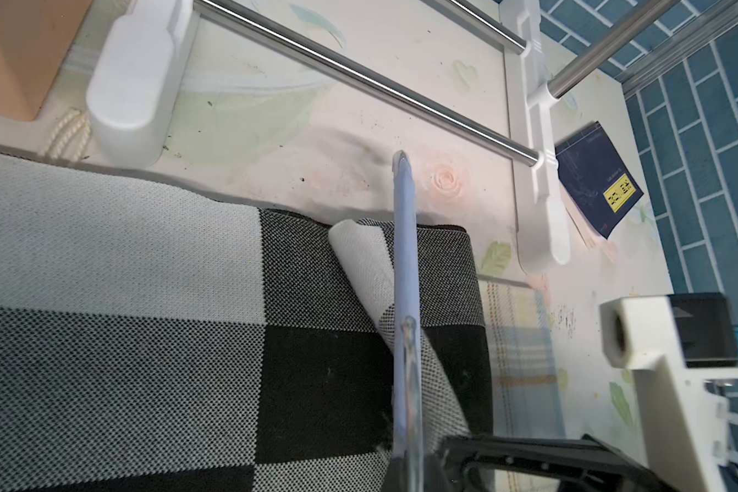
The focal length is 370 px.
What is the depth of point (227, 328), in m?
0.22
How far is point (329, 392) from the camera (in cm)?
23.8
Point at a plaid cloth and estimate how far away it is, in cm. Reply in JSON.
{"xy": [146, 364], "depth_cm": 19.5}
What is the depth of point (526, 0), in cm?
49.0
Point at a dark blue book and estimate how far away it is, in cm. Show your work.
Position in the image: (597, 179)
Edges: (569, 136), (622, 217)
Size in pixels = sqrt((622 - 569)^2 + (217 - 136)^2) = 97 px
Physical size: about 13.3 cm
Distance from the camera = focal length * physical size / size in pixels = 370 * 13.3 / 97 = 50.7 cm
